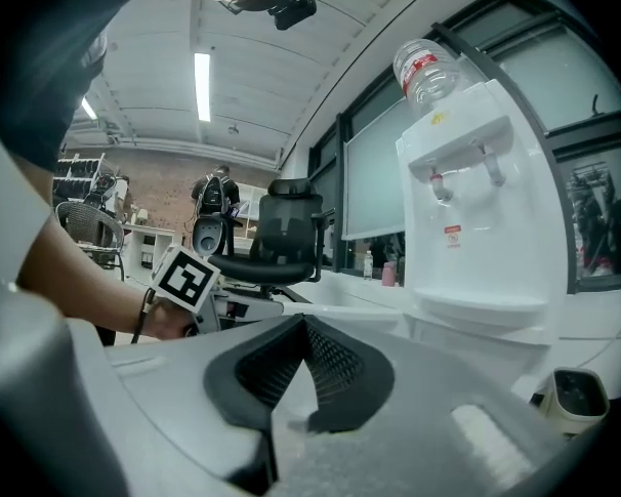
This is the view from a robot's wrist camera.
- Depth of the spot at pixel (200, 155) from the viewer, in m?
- The depth is 2.516m.
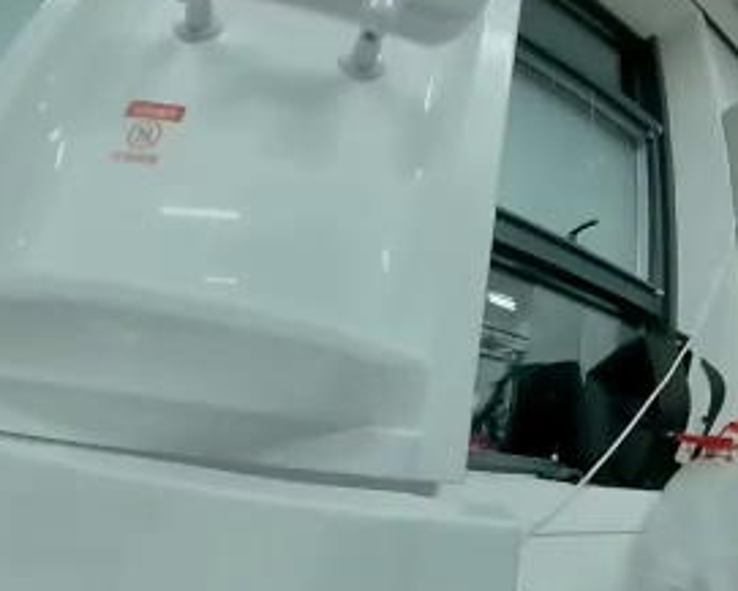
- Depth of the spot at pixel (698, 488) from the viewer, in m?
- The depth is 0.540m.
